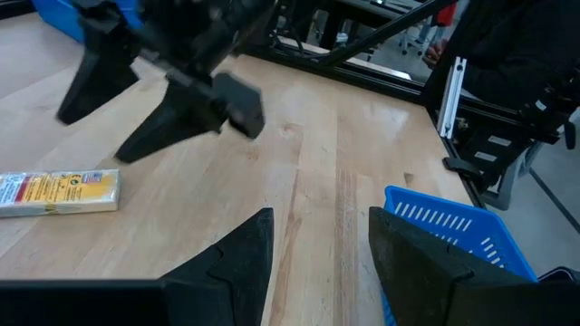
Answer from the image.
Which half of the frame is the worse place to drop a tool that must not touch the yellow pack, right or left?
Answer:
Left
If the gripper shifted slightly right, as seen from its camera, would its distance to the yellow pack become smaller or larger?
Answer:
Larger
